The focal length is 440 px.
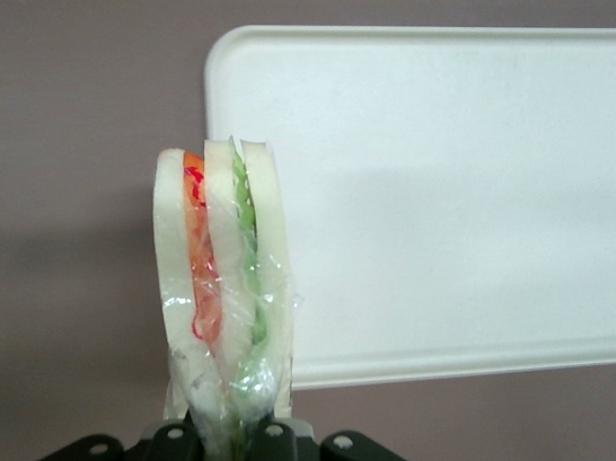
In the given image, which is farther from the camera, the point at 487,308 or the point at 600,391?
the point at 600,391

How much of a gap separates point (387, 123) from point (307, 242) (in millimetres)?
107

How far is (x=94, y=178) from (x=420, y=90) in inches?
9.69

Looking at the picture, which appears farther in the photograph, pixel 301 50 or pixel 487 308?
pixel 487 308

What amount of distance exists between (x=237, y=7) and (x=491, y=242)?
26.1cm

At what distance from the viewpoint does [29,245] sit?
0.998 ft

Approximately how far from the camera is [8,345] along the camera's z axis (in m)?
0.311

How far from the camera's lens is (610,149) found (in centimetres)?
35.5

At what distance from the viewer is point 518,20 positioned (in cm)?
33.2

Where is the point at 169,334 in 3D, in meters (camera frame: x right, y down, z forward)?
(-0.045, 0.033, 0.139)

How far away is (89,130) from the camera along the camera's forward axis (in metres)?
0.300

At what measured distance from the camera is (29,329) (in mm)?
312

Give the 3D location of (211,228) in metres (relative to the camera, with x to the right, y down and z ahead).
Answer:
(-0.034, -0.001, 0.151)

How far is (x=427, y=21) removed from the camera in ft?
1.059

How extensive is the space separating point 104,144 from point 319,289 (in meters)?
0.188

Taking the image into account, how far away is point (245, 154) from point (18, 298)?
9.74 inches

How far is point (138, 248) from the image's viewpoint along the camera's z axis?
1.035 ft

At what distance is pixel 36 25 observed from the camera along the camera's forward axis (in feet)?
0.939

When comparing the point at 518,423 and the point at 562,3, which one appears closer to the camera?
the point at 562,3

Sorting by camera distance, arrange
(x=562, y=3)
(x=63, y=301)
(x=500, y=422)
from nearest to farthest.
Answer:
1. (x=63, y=301)
2. (x=562, y=3)
3. (x=500, y=422)

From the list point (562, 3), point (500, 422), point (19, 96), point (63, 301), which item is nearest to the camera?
point (19, 96)

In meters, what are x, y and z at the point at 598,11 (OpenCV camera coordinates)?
(0.222, -0.167, 0.340)

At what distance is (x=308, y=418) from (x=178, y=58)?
0.291m
